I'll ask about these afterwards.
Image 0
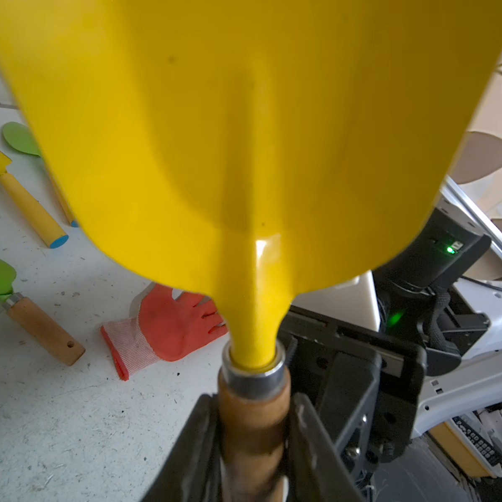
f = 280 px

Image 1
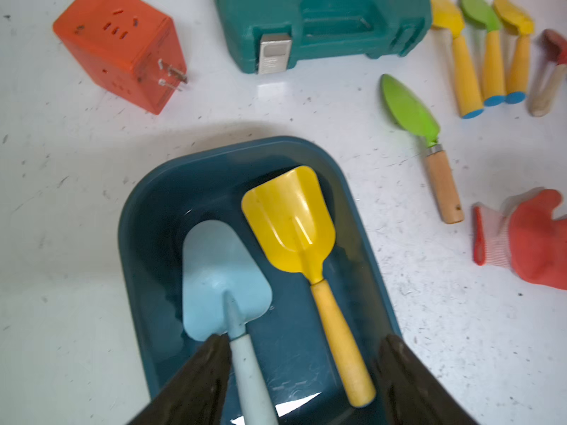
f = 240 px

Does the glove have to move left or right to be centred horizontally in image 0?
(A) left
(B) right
B
